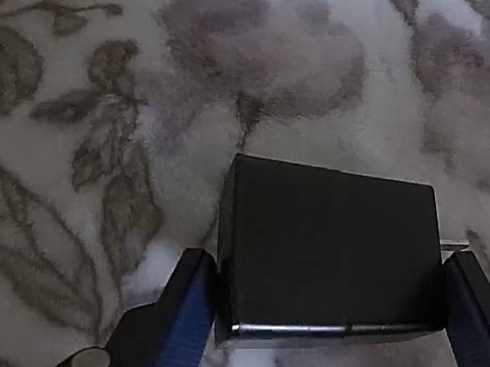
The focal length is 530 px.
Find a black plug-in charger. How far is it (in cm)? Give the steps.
Position in the image: (324, 255)
Opposite edges: (330, 341), (332, 170)
Apparent size = √((332 - 330)² + (341 - 170)²) = 171 px
Actual size ≈ 3.7 cm
Distance = focal length · actual size / apparent size = 530 · 3.7 / 171 = 11.5 cm
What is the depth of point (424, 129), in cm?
17.6
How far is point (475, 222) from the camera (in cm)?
17.5
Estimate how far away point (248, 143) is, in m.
0.15
